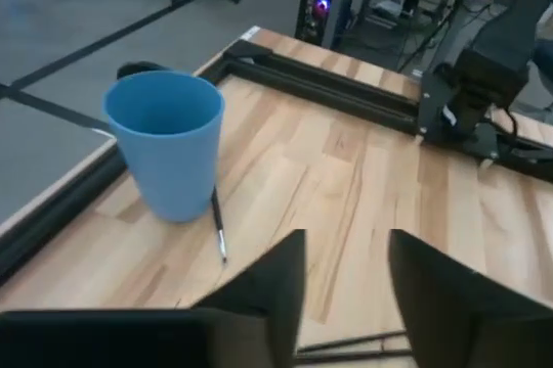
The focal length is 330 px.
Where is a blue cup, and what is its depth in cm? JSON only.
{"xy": [163, 103], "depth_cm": 29.0}
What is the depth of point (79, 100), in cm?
161.3
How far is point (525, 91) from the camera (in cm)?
242.8
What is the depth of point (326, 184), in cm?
40.0
